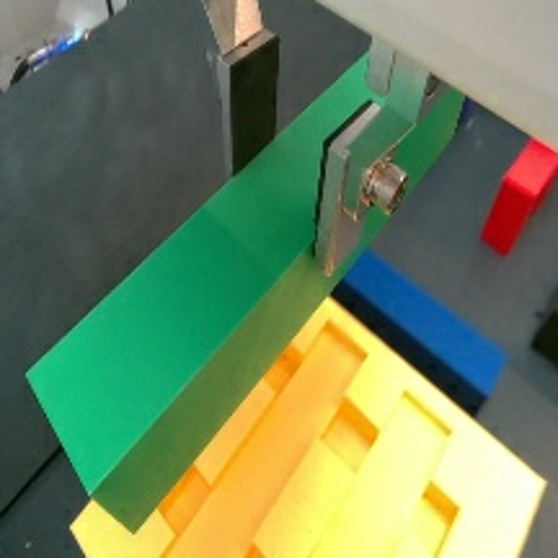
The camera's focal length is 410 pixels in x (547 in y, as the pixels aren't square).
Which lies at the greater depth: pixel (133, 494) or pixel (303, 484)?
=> Pixel (303, 484)
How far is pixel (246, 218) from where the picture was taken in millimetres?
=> 151 millimetres
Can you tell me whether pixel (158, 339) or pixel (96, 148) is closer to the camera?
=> Pixel (158, 339)
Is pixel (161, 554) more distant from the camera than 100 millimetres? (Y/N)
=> Y
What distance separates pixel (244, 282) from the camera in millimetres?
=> 137 millimetres
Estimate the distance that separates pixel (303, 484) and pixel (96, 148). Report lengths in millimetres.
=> 279 millimetres
